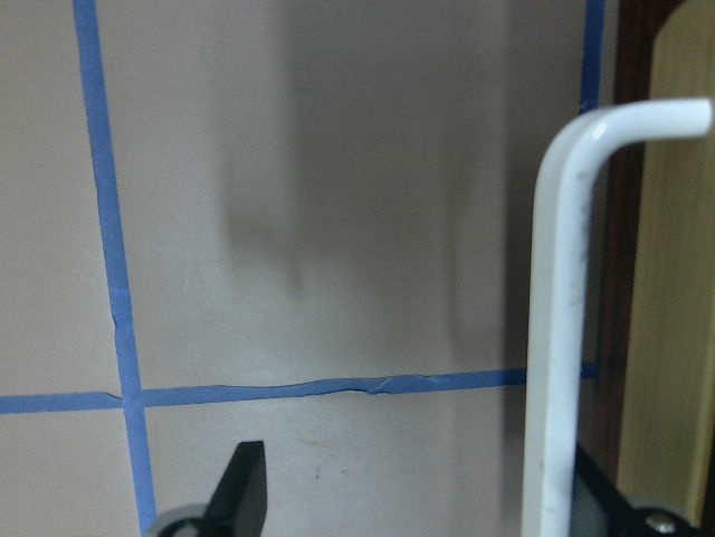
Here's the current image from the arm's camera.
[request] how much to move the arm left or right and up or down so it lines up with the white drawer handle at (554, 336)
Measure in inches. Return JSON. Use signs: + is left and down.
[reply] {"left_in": -1.6, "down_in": -1.6}
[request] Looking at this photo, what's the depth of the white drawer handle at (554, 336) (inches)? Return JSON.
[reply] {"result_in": 5.6}
